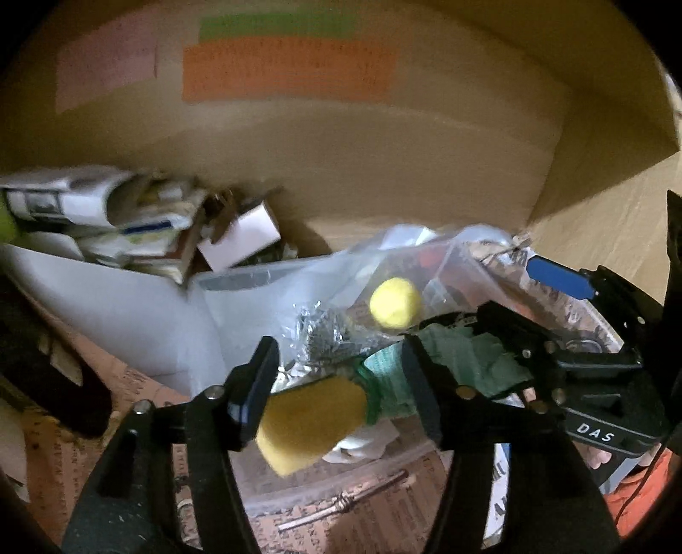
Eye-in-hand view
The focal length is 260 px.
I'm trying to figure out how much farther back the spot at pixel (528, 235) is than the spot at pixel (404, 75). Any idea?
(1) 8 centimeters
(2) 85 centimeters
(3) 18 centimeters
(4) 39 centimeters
(3)
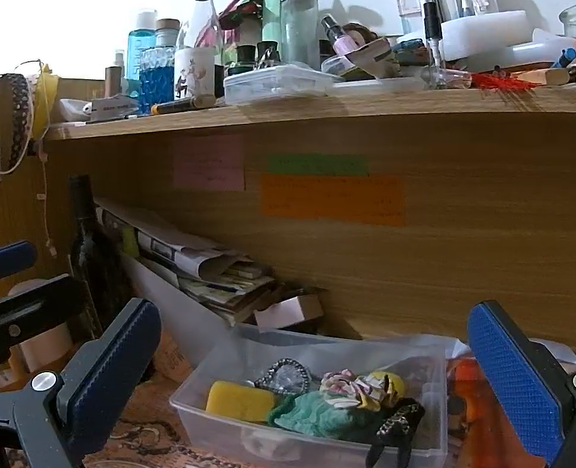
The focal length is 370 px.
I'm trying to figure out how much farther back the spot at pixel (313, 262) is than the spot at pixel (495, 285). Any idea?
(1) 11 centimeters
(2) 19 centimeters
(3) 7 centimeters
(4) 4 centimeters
(1)
